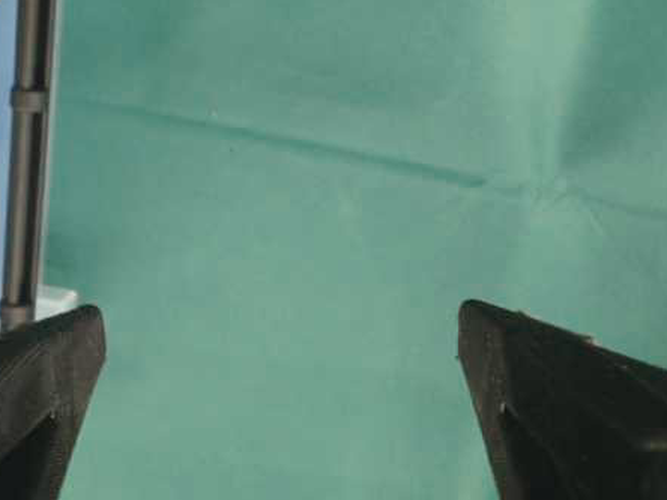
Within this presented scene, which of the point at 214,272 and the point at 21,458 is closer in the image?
the point at 21,458

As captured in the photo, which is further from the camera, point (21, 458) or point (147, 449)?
point (147, 449)

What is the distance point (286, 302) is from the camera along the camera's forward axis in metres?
0.373

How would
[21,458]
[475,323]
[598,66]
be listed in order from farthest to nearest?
[598,66], [475,323], [21,458]

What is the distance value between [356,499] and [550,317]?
108 millimetres

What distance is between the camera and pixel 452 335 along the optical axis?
37.4cm

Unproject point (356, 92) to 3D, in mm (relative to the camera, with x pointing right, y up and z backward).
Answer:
(8, 56, -349)

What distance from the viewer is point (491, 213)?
36.0cm

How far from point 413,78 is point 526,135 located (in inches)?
1.76

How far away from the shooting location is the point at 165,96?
0.352m

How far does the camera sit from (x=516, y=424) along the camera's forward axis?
134 mm

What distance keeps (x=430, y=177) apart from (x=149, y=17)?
4.52 inches

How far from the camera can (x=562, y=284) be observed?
366 millimetres

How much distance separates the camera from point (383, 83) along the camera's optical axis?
34.8 centimetres

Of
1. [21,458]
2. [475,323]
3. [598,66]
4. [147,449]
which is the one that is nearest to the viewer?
[21,458]

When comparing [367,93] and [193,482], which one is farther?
[193,482]

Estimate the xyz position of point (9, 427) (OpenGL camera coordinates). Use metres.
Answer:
(-0.040, -0.022, -0.117)

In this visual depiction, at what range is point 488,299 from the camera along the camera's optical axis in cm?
36.9

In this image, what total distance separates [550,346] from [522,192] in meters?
0.237

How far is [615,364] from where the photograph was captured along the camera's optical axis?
0.388 ft

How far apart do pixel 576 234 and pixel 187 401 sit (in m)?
0.163

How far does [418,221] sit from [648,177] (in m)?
0.082

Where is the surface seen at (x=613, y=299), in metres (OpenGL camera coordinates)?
(0.104, -0.019, -0.367)
